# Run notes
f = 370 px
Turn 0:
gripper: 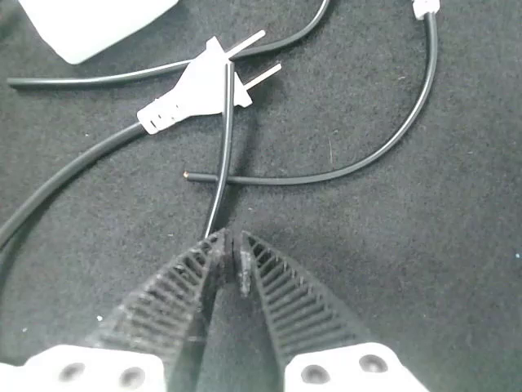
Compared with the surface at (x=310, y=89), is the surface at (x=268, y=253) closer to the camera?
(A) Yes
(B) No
(A) Yes
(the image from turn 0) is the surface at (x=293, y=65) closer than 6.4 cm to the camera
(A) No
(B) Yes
(A) No
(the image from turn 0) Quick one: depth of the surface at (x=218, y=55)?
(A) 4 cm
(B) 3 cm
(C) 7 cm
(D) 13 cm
(D) 13 cm
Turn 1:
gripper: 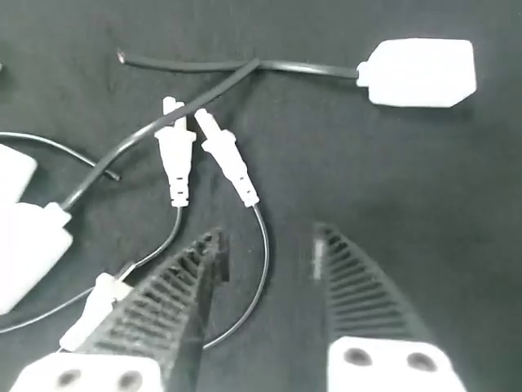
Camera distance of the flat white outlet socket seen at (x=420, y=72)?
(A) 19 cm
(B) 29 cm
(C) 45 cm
(A) 19 cm
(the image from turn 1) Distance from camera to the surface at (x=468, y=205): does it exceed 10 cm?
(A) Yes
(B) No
(A) Yes
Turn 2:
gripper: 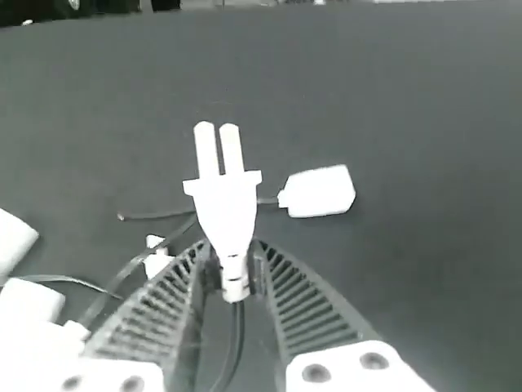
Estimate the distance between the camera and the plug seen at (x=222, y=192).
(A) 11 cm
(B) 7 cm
(A) 11 cm
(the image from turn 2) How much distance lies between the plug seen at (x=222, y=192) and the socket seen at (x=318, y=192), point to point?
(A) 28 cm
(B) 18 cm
(B) 18 cm
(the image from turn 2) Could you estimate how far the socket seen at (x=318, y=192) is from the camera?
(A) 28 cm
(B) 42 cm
(A) 28 cm
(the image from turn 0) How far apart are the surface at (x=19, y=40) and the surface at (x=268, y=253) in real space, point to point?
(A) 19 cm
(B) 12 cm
(B) 12 cm
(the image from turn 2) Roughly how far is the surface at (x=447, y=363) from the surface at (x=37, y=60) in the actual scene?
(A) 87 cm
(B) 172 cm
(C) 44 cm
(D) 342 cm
(C) 44 cm
